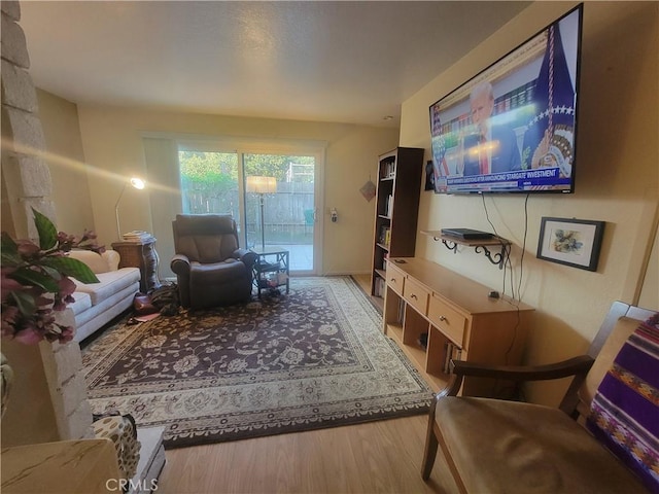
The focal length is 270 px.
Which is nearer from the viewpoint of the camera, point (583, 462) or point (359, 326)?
point (583, 462)

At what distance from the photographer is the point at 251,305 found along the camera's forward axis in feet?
9.94

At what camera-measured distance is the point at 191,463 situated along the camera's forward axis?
1281mm

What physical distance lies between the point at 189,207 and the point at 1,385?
3.52 meters

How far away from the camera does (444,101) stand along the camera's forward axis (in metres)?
1.91

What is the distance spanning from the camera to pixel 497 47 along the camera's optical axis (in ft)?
5.63

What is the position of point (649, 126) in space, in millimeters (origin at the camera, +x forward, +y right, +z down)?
(1039, 1229, -465)

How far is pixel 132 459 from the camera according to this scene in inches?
40.8

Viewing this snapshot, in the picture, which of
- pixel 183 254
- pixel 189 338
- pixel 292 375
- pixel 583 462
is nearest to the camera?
pixel 583 462

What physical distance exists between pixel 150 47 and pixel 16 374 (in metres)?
2.17

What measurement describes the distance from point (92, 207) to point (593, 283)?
4881 millimetres

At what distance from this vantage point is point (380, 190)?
3113mm

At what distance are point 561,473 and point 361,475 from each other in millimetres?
791

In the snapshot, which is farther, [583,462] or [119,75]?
[119,75]

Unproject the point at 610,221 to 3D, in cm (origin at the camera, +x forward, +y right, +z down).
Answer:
(116, 121, -11)

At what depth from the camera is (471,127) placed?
5.48 feet

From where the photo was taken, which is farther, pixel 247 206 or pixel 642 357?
pixel 247 206

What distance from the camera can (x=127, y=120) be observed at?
338 cm

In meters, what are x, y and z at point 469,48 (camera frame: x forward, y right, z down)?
(1.90, 0.98, -1.39)

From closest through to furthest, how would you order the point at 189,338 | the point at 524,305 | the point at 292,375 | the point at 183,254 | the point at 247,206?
the point at 524,305, the point at 292,375, the point at 189,338, the point at 183,254, the point at 247,206

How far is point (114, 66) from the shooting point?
225 centimetres

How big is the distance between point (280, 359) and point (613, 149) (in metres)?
2.23

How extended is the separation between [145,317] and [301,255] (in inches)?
85.2
